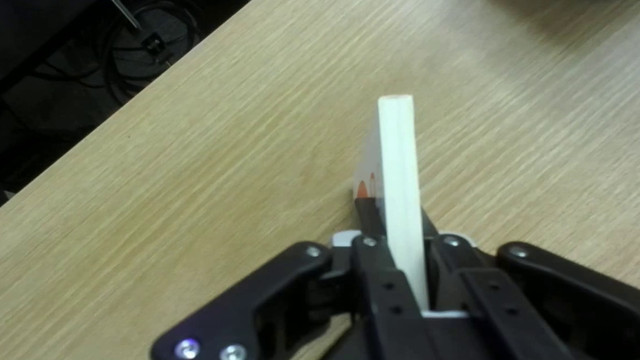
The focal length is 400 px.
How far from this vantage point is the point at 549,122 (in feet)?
0.792

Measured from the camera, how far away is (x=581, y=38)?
9.93 inches

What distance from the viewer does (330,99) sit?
0.878ft

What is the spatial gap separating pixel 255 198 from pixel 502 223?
14.9 cm

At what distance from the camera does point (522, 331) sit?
80 mm

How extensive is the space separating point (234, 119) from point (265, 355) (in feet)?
0.665

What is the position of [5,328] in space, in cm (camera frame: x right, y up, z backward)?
(-20.5, -9.7, -26.0)

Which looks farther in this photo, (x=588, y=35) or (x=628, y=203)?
(x=588, y=35)

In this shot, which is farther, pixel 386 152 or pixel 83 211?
pixel 83 211

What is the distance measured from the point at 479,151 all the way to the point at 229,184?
159 millimetres

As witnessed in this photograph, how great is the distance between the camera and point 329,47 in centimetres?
27.9

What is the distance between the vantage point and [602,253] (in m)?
0.219

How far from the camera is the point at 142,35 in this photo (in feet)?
1.442

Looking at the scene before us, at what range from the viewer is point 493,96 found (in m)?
0.251

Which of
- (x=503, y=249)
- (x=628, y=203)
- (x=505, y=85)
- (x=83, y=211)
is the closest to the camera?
(x=503, y=249)

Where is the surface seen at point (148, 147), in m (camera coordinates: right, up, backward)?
(-0.120, 0.023, -0.280)

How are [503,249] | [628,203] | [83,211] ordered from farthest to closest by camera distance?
1. [83,211]
2. [628,203]
3. [503,249]

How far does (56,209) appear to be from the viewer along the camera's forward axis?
0.278 m

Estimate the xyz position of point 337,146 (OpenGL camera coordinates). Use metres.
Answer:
(0.011, 0.022, -0.258)

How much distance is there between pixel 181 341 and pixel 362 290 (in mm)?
43

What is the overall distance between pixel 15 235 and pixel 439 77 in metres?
0.309

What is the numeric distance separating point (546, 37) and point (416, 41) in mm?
81

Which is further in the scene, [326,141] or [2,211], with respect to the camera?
[2,211]
